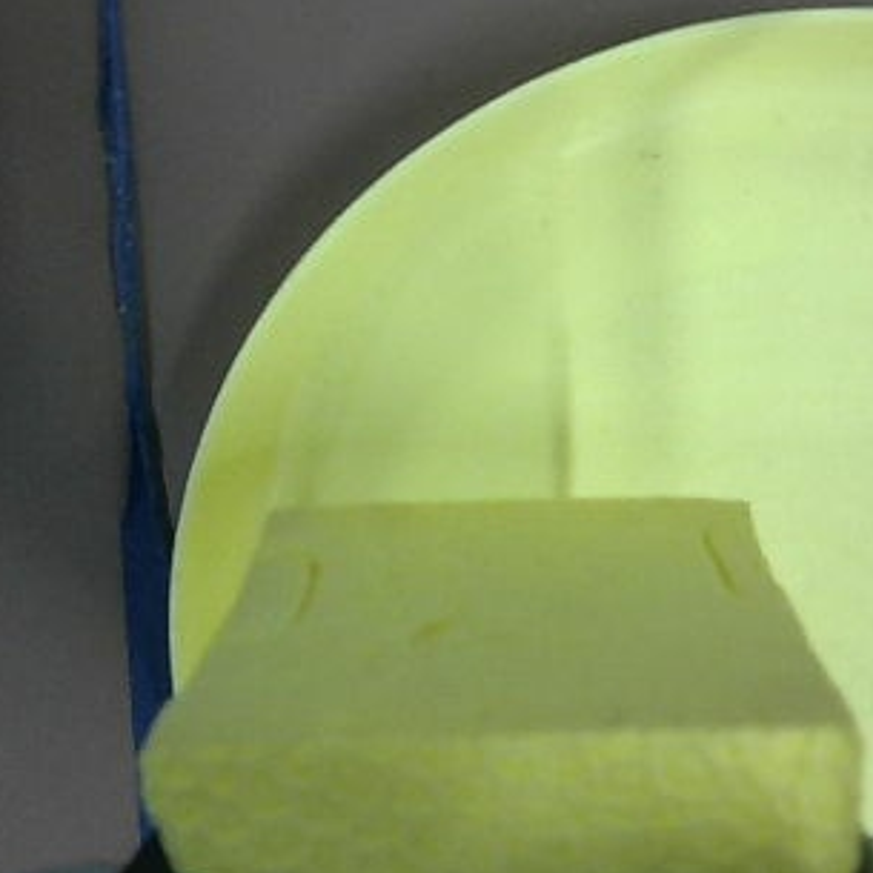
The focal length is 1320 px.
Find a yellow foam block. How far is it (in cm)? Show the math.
Pixel: (502, 737)
Edges: (153, 739), (857, 739)
Size in the image = 857 - 153 = 704 px
Actual size ~ 6.5 cm
Depth = focal length * actual size / size in the image = 1320 * 6.5 / 704 = 12.2 cm
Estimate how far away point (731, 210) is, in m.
0.200
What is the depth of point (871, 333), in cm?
20.1
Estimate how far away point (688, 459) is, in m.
0.208
